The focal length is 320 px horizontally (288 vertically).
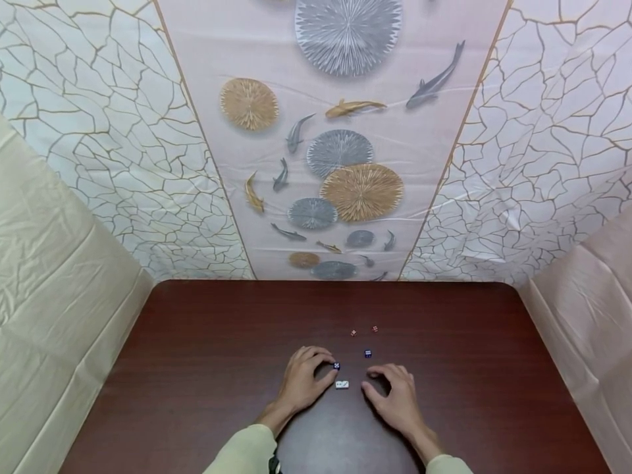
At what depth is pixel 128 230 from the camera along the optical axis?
729 millimetres

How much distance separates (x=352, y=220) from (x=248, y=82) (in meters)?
0.33

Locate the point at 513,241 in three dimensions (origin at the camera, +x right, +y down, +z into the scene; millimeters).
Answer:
(417, 12, 638)

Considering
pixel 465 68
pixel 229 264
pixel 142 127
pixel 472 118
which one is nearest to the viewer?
pixel 465 68

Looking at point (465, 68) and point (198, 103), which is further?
point (198, 103)

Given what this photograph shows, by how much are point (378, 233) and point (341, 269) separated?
0.631ft

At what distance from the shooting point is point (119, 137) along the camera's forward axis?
0.54m

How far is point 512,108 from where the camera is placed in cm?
43.1

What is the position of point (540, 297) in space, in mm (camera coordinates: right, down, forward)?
(546, 163, 733)

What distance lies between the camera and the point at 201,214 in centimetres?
67.1

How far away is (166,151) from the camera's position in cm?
54.7

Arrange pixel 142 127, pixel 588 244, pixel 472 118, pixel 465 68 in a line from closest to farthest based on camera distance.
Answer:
pixel 465 68, pixel 472 118, pixel 142 127, pixel 588 244

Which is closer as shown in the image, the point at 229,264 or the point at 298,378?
the point at 298,378

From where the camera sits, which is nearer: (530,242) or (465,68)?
(465,68)

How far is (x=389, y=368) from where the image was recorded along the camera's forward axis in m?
0.64

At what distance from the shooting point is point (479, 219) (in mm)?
619

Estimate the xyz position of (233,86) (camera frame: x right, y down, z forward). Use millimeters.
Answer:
(-110, -223, 437)

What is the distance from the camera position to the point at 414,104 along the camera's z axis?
43.7 cm

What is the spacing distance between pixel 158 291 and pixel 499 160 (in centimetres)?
90.9

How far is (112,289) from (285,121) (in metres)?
0.56

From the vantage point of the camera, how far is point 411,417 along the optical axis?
56.3cm

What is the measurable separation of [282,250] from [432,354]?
438mm

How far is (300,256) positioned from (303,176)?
0.28 metres
